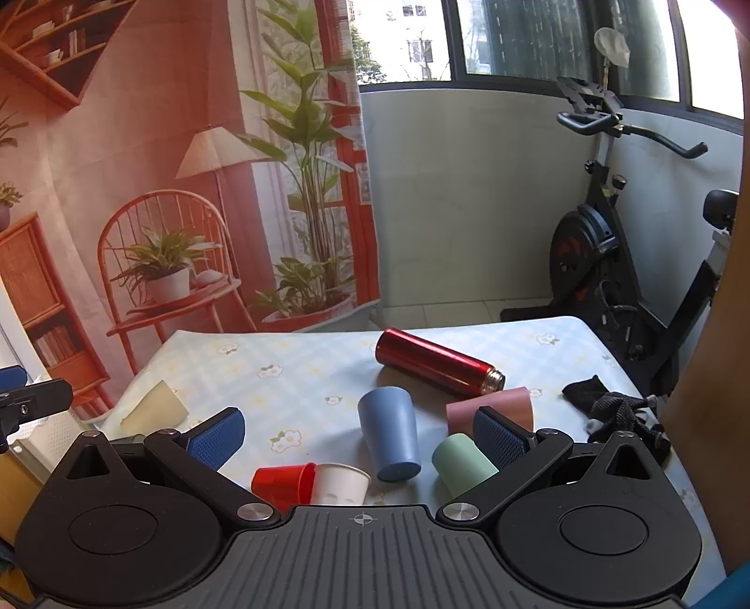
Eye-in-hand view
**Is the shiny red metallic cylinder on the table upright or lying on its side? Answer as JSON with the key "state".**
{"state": "lying on its side"}

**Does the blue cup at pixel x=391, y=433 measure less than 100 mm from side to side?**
yes

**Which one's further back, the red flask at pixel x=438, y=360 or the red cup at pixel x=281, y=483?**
the red flask

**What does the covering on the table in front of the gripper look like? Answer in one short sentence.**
It is a pale checked cloth with small flower-like prints.

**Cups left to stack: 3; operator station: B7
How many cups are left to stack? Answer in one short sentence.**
There are 3 cups left to stack.

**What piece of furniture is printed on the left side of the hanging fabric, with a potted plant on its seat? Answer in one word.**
Chair

